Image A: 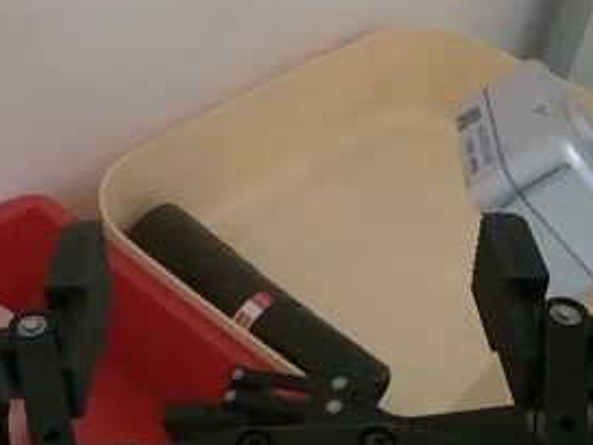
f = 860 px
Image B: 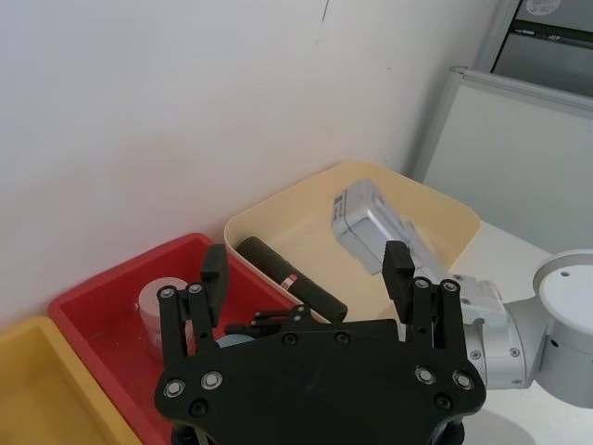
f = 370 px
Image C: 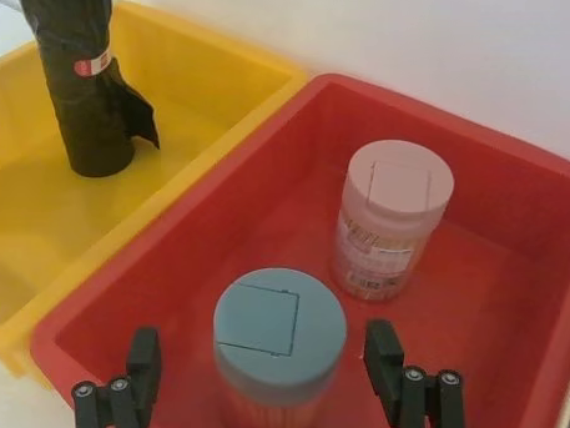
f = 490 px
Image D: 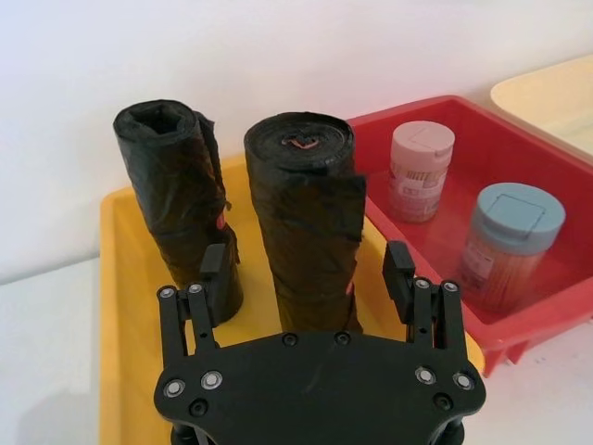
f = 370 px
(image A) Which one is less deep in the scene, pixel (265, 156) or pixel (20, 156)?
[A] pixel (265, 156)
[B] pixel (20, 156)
B
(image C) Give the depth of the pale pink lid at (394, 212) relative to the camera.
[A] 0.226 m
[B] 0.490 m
A
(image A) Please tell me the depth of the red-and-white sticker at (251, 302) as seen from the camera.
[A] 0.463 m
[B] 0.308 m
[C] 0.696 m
A
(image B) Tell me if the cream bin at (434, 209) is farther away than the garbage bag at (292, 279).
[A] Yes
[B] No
A
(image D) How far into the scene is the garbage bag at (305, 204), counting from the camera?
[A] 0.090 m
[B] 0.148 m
B
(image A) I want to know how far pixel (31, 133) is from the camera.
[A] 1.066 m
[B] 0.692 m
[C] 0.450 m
C
